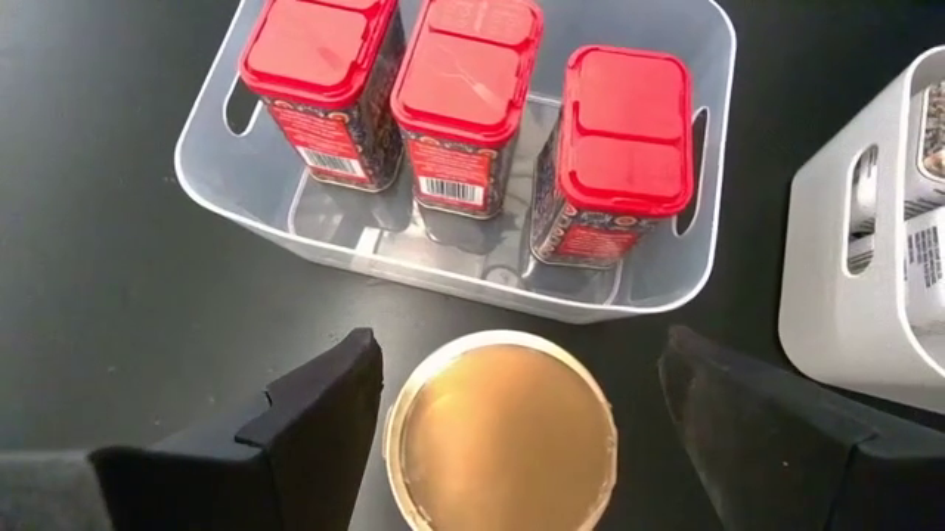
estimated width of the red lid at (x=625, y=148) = 4.7cm
